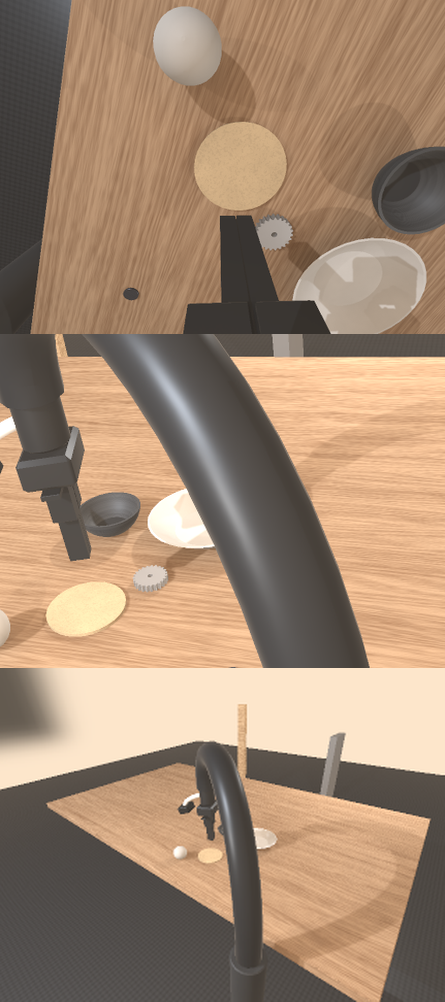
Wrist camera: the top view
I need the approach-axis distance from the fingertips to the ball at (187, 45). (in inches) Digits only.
1.4
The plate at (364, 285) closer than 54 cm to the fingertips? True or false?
True.
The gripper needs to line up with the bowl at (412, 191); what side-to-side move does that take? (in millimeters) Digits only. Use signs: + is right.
204
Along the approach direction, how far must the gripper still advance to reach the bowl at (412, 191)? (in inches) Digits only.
3.4
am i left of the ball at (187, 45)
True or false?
False.
